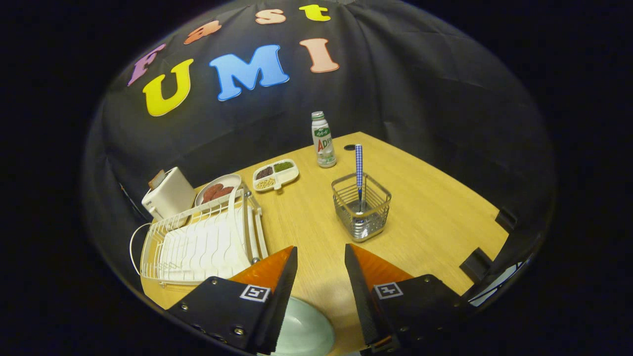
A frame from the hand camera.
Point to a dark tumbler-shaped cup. not found
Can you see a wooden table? yes
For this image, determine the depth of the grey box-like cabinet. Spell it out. not in frame
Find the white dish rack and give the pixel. (x=198, y=243)
